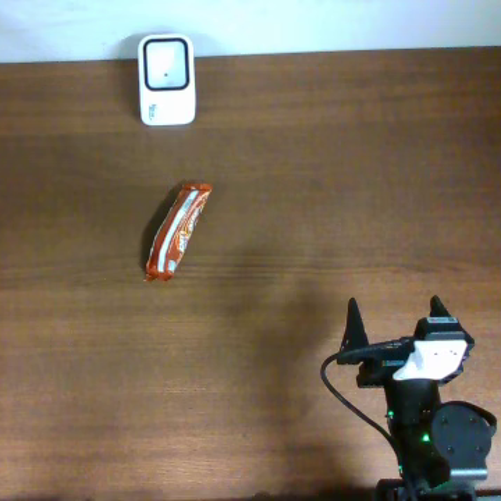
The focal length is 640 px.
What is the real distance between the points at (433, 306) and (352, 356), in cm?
13.1
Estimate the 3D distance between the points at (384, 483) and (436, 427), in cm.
14.7
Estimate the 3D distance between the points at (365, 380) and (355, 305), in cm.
8.8
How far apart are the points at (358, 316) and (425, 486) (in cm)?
19.5
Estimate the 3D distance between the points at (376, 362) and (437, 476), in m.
0.133
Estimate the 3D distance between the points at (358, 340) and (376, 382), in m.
0.063
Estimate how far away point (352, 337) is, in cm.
71.8
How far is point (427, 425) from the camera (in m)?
0.611
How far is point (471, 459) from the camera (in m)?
0.588
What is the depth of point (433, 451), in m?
0.610
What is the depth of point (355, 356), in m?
0.720
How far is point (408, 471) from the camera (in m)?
0.665
